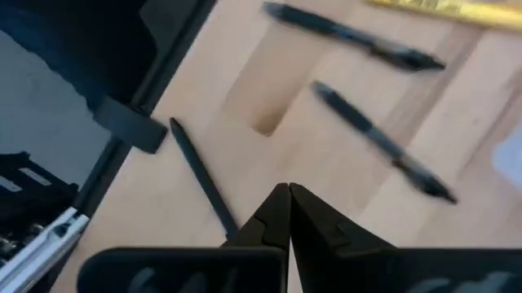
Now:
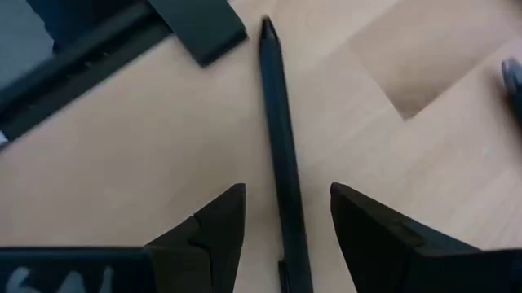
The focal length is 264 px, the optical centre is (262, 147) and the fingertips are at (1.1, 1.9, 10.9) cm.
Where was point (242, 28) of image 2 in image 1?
[163, 128]
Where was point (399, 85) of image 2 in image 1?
[258, 119]
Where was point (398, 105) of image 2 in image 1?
[261, 130]
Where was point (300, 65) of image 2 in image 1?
[199, 134]
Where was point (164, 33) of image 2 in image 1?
[129, 145]
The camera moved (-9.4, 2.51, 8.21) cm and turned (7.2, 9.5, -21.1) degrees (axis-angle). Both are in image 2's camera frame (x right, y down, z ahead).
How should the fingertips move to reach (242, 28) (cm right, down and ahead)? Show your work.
Match in image 1: (163, 128)
Lens distortion: small
Corrected for the turn = (163, 128) rotated by (-7.2, -9.5, 21.1) degrees = (120, 115)
Shift in x = 120 − 242 = -122 px
Pixels from centre = 120 − 262 = -142 px
Depth = (focal length × move right − pixels from centre × move ahead) ÷ shift = (264 × (-9.4) − (-142) × 8.21) ÷ (-122) = (-2481.6 − (-1165.82)) ÷ (-122) = -1315.78 ÷ (-122) = 10.8 cm
Right of the camera = (x − centre x) × depth ÷ focal length = (242 − 262) × 10.8 ÷ 264 = -0.8 cm
Down from the camera = (y − centre y) × depth ÷ focal length = (28 − 147) × 10.8 ÷ 264 = -4.9 cm
Offset = (right, down, depth) − fingertips = (-0.8, -4.9, 10.8) − (1.1, 1.9, 10.9) = (-1.9, -6.8, -0.1) cm
Would closing now pinch that exact spot? no
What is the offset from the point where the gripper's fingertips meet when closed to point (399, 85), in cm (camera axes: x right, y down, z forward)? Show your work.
Match in image 1: (258, 119)
Lens distortion: small
Corrected for the turn = (258, 119) rotated by (-7.2, -9.5, 21.1) degrees = (219, 144)
Shift in x = 219 − 399 = -180 px
Pixels from centre = 219 − 262 = -43 px
Depth = (focal length × move right − pixels from centre × move ahead) ÷ shift = (264 × (-9.4) − (-43) × 8.21) ÷ (-180) = (-2481.6 − (-353.03)) ÷ (-180) = -2128.57 ÷ (-180) = 11.8 cm
Right of the camera = (x − centre x) × depth ÷ focal length = (399 − 262) × 11.8 ÷ 264 = 6.1 cm
Down from the camera = (y − centre y) × depth ÷ focal length = (85 − 147) × 11.8 ÷ 264 = -2.8 cm
Offset = (right, down, depth) − fingertips = (6.1, -2.8, 11.8) − (1.1, 1.9, 10.9) = (5.0, -4.7, 0.9) cm
Would closing now pinch that exact spot? no
